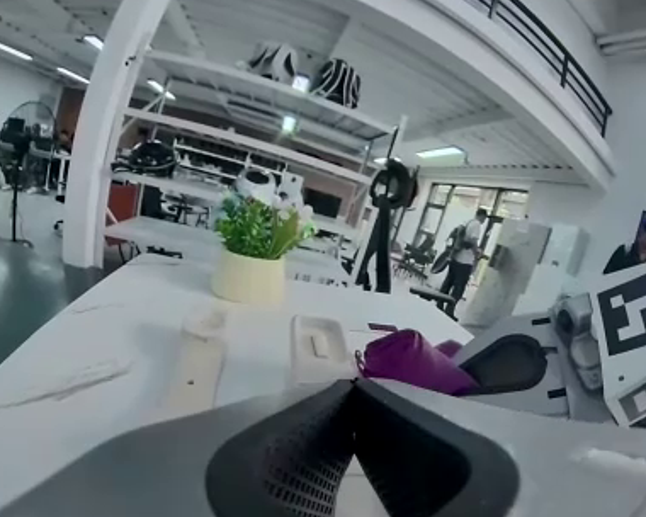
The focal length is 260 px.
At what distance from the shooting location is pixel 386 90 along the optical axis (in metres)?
2.87

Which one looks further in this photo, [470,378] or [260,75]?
[260,75]

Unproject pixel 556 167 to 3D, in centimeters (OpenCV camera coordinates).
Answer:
(345.1, -135.3, 278.2)

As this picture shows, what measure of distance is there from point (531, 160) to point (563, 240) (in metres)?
1.36

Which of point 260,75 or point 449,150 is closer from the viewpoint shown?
point 260,75

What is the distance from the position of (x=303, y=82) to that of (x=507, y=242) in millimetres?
3627

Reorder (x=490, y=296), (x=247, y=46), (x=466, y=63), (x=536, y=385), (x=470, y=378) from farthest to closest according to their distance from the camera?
(x=490, y=296)
(x=247, y=46)
(x=466, y=63)
(x=470, y=378)
(x=536, y=385)

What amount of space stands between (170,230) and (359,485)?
2.44m

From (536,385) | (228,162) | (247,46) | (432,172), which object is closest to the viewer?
(536,385)

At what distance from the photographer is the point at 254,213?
0.39 meters

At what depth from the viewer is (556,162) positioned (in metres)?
2.65

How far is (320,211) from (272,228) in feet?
7.27

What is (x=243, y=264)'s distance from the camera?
40.3cm

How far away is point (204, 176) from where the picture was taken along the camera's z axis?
5.29 metres

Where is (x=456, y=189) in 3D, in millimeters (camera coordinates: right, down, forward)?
(2470, -1288, 4282)

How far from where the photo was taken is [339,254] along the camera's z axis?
2.61 m

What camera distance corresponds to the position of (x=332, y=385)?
103 millimetres

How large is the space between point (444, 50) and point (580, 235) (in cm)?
292.4

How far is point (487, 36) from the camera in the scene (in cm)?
139.2

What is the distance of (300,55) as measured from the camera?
2.64m

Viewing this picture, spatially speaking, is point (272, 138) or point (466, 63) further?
point (272, 138)

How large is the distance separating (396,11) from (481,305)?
3.89 metres

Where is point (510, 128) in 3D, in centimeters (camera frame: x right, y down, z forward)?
(230.8, -162.9, 247.1)
